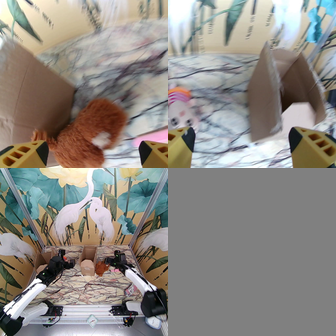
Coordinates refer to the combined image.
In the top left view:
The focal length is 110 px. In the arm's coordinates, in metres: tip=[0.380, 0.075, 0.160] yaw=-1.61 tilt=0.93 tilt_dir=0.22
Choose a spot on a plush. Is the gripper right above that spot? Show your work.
Plush: pixel (91, 129)
Spot straight below the gripper: (112, 135)
Offset right in the image ≈ -0.032 m
Offset up in the image ≈ 0.011 m
Image right, in the arm's axes = (cos(yaw), sin(yaw)) = (cos(-1.61), sin(-1.61)) = (-0.039, -0.999)
Image up, in the arm's axes = (-sin(yaw), cos(yaw)) = (0.999, -0.039)
Move = offset right · image right + offset up · image up = -0.032 · (-0.039, -0.999) + 0.011 · (0.999, -0.039) = (0.012, 0.032) m
Target = tip + move = (0.380, 0.075) + (0.012, 0.032) = (0.392, 0.107) m
Distance to move = √(0.012² + 0.032²) = 0.034 m
Lined up (within 0.02 m)? 0.034 ≥ 0.02, so no
